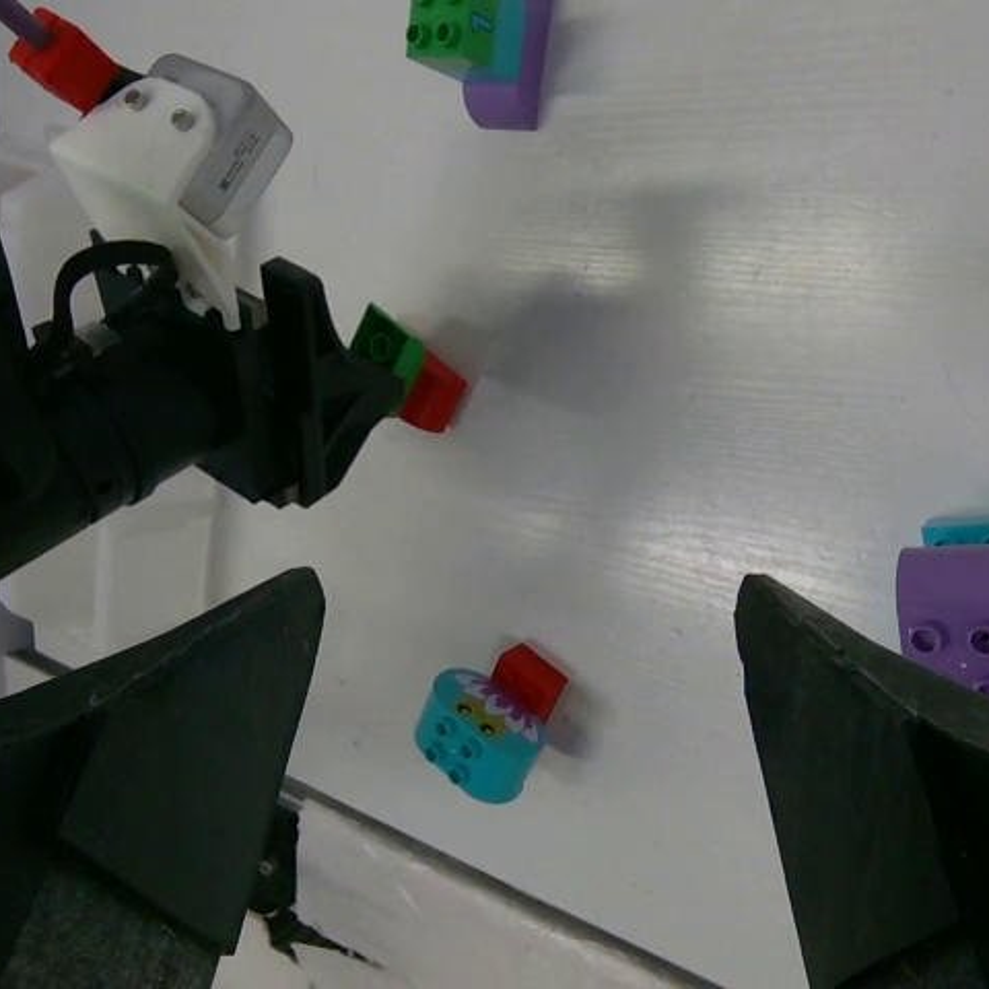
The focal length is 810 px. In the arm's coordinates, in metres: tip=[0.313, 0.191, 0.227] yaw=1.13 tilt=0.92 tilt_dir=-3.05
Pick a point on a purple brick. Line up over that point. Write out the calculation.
Purple brick: pixel (957, 592)
Spot straight below the gripper: (838, 486)
Gap right in the picture ~ 0.055 m
Gap up in the picture ~ -0.022 m
Picture right, in the arm's axes = (cos(yaw), sin(yaw)) = (cos(1.13), sin(1.13)) = (0.427, 0.904)
Picture up, in the arm's axes = (-sin(yaw), cos(yaw)) = (-0.904, 0.427)
Move = gap right * picture right + gap up * picture up = 0.055 * (0.427, 0.904) + (-0.022) * (-0.904, 0.427) = (0.043, 0.040) m
Target = tip + move = (0.313, 0.191) + (0.043, 0.040) = (0.356, 0.231) m
Distance to move = sqrt(0.043**2 + 0.040**2) = 0.059 m
Lined up before moving (within 0.02 m)? 0.059 >= 0.02, so no
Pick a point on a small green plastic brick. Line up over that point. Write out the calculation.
Small green plastic brick: pixel (452, 31)
Spot straight below the gripper: (838, 486)
Gap right in the picture ~ -0.137 m
Gap up in the picture ~ 0.181 m
Picture right, in the arm's axes = (cos(yaw), sin(yaw)) = (cos(1.13), sin(1.13)) = (0.427, 0.904)
Picture up, in the arm's axes = (-sin(yaw), cos(yaw)) = (-0.904, 0.427)
Move = gap right * picture right + gap up * picture up = -0.137 * (0.427, 0.904) + 0.181 * (-0.904, 0.427) = (-0.222, -0.047) m
Target = tip + move = (0.313, 0.191) + (-0.222, -0.047) = (0.091, 0.144) m
Distance to move = sqrt((-0.222)**2 + (-0.047)**2) = 0.227 m
Lined up before moving (within 0.02 m)? 0.227 >= 0.02, so no
